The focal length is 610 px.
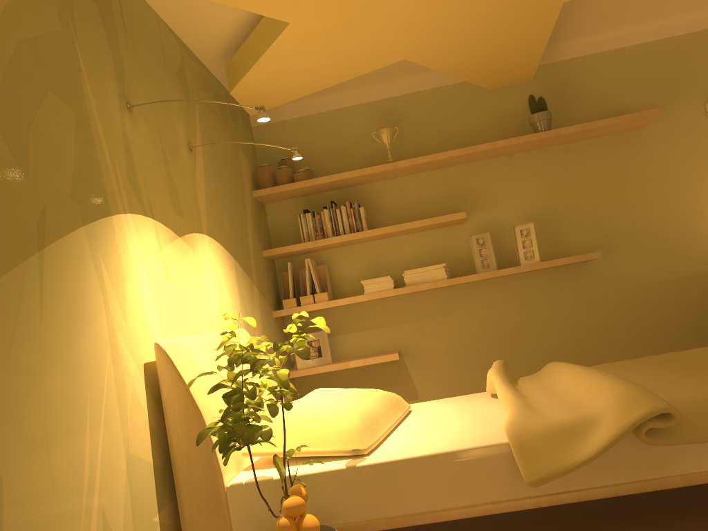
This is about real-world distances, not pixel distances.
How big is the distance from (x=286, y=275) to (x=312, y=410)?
202 centimetres

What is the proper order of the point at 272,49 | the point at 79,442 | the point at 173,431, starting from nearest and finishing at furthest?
1. the point at 79,442
2. the point at 173,431
3. the point at 272,49

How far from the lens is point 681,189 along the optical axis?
4011 mm

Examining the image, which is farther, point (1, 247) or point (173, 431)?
point (173, 431)

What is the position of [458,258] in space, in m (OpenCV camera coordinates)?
(0.70, -0.05, 4.15)

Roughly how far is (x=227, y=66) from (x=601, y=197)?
252cm

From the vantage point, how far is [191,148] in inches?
117

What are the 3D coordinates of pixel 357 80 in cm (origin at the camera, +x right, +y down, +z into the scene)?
(3, -124, 412)

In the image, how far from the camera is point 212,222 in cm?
309

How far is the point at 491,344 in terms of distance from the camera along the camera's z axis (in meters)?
4.09

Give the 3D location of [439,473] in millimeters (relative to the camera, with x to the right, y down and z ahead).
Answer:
(271, 659, 1946)

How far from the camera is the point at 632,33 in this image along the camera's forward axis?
13.5 ft

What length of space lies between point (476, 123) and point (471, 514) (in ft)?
9.51

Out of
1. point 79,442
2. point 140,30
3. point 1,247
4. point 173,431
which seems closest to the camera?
point 1,247

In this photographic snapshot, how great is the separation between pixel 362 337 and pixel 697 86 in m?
2.77

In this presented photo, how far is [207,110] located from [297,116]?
1072 mm

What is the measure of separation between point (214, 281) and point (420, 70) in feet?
7.03

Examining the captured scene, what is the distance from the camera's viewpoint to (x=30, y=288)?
60.9 inches

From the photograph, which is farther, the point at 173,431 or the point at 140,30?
the point at 140,30

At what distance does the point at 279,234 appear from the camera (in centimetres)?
429

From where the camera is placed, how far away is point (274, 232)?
169 inches

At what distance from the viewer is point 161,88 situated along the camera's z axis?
2729 millimetres

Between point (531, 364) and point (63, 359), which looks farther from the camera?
point (531, 364)
